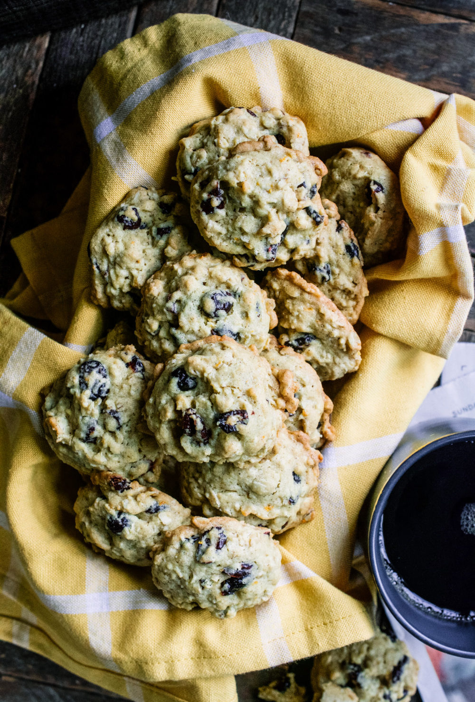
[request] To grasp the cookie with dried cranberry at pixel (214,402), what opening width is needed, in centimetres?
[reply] approx. 6.4 cm
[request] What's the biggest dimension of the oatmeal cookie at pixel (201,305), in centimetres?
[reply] approx. 6.6 cm
